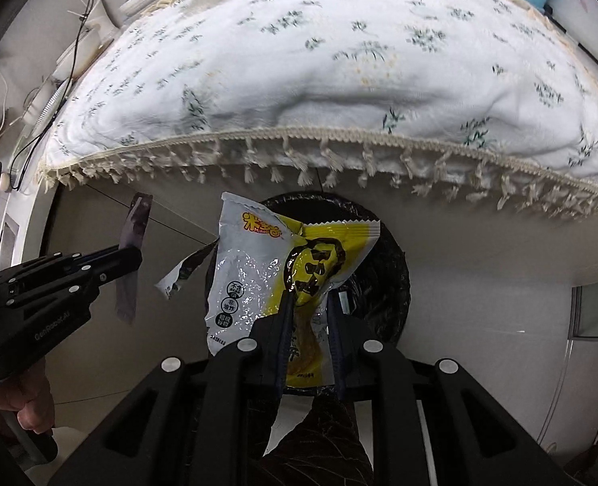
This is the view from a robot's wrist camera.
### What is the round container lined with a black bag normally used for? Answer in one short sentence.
It is normally used for holding rubbish.

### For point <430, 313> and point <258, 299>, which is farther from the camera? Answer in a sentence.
Point <430, 313> is further away.

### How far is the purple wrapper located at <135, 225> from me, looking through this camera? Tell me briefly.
Roughly 15.5 centimetres from the viewpoint.

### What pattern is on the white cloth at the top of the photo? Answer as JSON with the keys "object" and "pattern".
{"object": "white cloth", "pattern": "small sprigs of leaves and flowers"}

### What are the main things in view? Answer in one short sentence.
There are black grippers, a yellow and white packet, a black-lined bin, a white tasselled cloth, a thin dark strip and part of a hand.

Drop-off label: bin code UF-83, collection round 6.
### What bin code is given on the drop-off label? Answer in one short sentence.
The bin code is UF-83.

